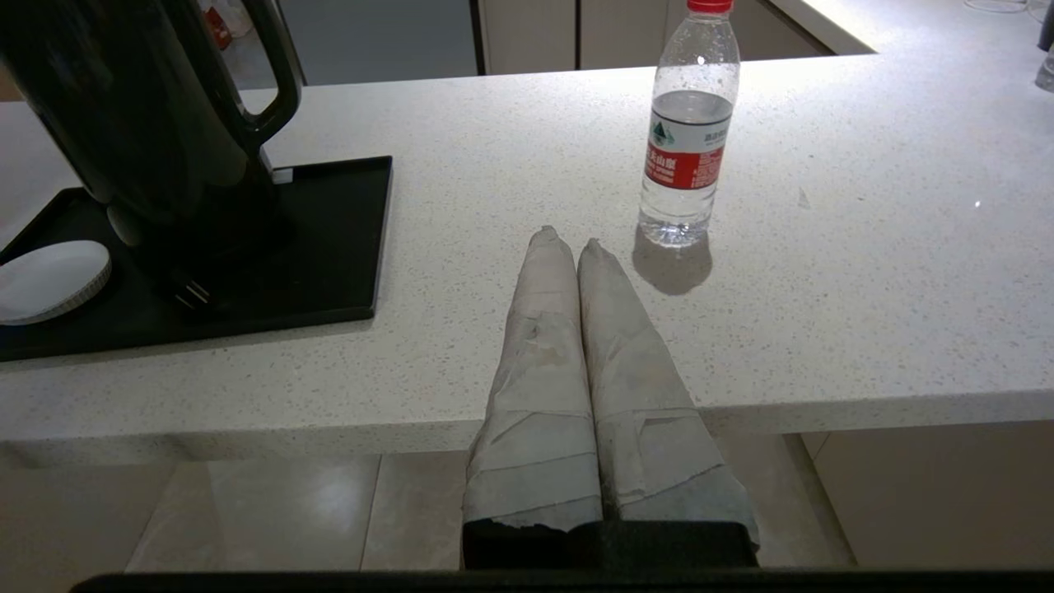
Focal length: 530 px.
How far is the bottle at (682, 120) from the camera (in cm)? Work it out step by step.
Physical size ≈ 5.9 cm
Opposite edges: (652, 116), (728, 127)
Size in pixels = √((728 − 652)² + (127 − 116)²) = 77 px
Distance = focal length × physical size / size in pixels = 530 × 5.9 / 77 = 40.6 cm
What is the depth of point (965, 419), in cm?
36.9
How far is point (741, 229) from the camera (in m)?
0.49
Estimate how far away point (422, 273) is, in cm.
46.9
